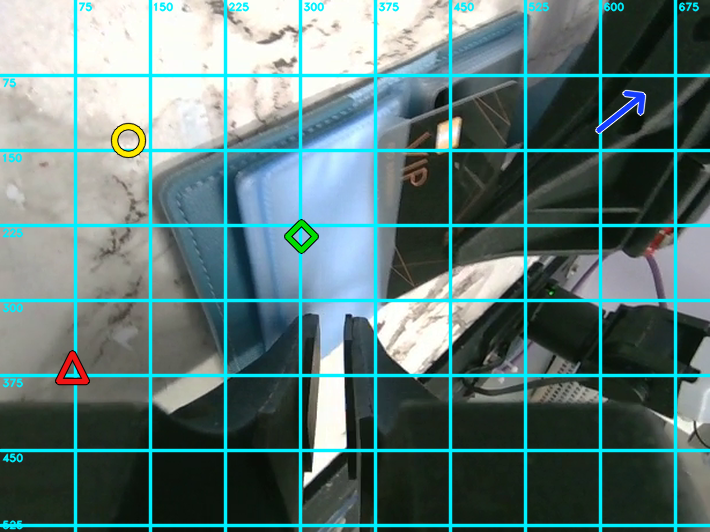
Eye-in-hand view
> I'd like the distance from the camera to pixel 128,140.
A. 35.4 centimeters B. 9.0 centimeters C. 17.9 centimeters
B. 9.0 centimeters
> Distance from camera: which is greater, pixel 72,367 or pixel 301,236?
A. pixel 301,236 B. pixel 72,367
A. pixel 301,236
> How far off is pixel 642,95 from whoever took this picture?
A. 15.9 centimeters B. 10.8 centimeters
A. 15.9 centimeters
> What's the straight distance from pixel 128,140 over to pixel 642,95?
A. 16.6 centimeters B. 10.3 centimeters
A. 16.6 centimeters
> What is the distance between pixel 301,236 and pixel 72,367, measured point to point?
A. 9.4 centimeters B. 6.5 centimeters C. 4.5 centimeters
B. 6.5 centimeters
